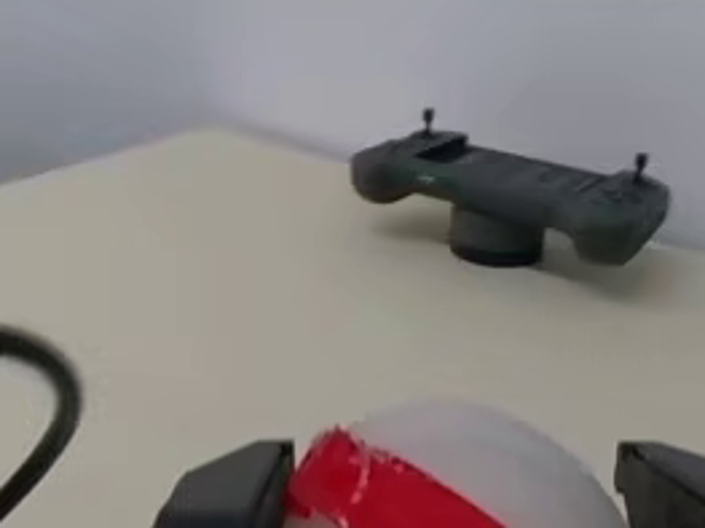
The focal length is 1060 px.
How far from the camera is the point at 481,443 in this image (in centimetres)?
8.8

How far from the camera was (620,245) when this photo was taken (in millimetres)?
631

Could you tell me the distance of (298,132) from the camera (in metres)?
0.91

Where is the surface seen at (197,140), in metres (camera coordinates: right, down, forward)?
(-0.137, -0.107, 0.949)

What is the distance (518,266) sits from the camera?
2.285ft

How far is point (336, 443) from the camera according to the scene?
0.292 ft

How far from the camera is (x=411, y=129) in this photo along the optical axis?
0.85 m

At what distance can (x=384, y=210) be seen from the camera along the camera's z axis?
789 mm

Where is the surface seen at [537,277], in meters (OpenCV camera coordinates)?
(0.120, 0.010, 0.684)

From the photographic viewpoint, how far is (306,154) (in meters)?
0.91

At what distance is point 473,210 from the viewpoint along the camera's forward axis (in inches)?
27.39

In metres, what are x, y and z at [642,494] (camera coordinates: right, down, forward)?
(0.026, 0.021, 0.093)
